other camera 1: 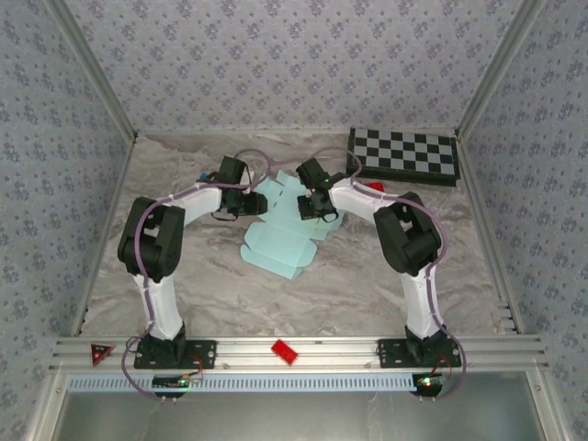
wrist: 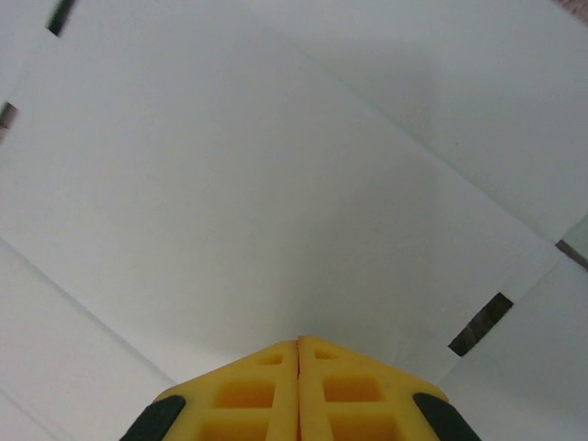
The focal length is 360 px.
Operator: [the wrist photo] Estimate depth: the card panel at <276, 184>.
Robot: 10.4 cm
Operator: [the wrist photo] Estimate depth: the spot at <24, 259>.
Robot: 11.5 cm
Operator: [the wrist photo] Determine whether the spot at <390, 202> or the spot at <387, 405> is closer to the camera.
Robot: the spot at <387, 405>
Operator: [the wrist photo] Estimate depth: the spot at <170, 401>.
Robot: 6.2 cm
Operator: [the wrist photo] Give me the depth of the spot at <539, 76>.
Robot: 9.5 cm
